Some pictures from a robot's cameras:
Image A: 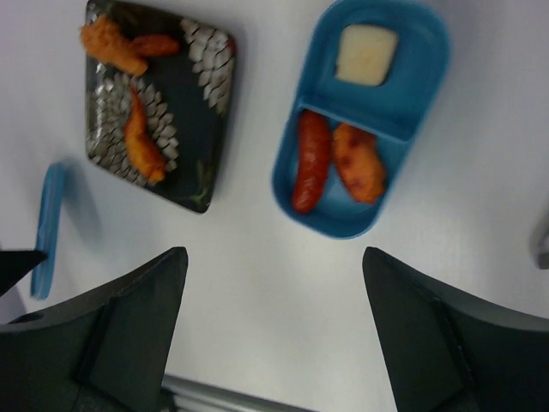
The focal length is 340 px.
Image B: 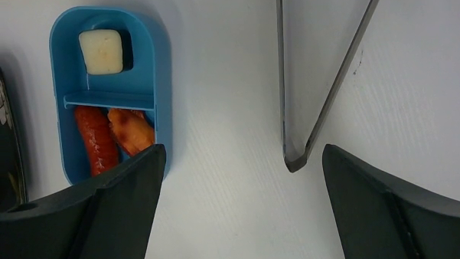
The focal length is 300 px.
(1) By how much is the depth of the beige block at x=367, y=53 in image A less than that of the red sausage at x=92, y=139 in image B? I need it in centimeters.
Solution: 4.2 cm.
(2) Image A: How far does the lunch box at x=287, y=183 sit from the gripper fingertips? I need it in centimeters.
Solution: 17.5 cm.
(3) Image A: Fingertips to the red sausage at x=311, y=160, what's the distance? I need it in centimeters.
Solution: 16.3 cm.
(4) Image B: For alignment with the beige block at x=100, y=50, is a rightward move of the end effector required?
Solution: Nope.
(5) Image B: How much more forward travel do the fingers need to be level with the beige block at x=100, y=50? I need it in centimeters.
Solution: 14.4 cm.
